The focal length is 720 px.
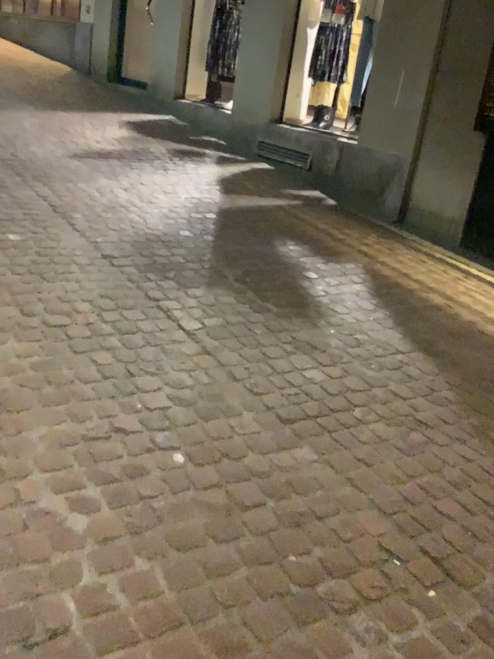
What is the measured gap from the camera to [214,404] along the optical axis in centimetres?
261

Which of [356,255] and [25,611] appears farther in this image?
[356,255]

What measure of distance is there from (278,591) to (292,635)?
5.3 inches

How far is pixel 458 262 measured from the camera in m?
4.94

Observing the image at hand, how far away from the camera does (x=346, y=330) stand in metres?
3.48

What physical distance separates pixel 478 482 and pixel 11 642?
5.21 feet

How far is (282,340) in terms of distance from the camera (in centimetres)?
324

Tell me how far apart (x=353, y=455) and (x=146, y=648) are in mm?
1091

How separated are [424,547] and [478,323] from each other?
202 centimetres

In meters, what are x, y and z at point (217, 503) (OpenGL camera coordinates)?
(-0.08, -0.50, -2.12)

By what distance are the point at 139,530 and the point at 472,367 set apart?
196 cm

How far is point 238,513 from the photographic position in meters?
2.09

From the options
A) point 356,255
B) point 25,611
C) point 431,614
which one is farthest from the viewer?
point 356,255

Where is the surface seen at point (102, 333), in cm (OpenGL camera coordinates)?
(-59, -2, -293)

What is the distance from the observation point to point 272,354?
3088mm

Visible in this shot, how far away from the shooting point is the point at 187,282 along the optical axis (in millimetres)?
3640

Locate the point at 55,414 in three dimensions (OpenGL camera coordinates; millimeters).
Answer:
(-620, -277, -2349)

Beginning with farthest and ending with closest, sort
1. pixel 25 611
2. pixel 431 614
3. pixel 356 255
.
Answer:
pixel 356 255 > pixel 431 614 > pixel 25 611

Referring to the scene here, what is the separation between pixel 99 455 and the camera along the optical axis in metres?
2.20

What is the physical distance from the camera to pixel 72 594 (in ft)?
5.58

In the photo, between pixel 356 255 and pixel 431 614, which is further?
pixel 356 255

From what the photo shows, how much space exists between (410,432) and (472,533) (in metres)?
0.54
